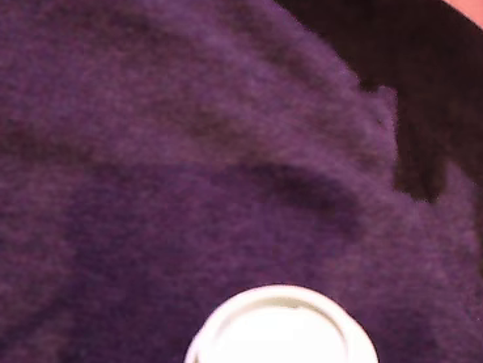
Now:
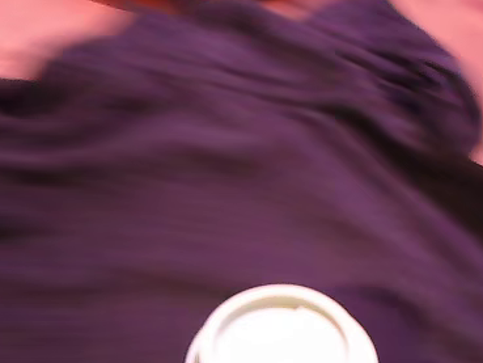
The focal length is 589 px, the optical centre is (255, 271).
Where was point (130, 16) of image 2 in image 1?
out of view
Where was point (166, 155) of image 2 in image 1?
out of view
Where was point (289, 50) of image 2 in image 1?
out of view
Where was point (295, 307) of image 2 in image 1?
moved
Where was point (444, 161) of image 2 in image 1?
out of view
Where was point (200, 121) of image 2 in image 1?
out of view
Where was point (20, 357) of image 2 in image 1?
out of view
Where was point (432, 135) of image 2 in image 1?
out of view
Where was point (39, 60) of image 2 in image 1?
out of view
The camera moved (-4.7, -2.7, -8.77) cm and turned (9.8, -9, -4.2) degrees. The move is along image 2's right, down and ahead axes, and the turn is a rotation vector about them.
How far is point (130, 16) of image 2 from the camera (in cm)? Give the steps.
Same point in image 1: out of view, so can't triangulate
Estimated depth ≈ 36.8 cm
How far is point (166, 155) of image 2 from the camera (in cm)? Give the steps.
Same point in image 1: out of view, so can't triangulate
Estimated depth ≈ 30.9 cm
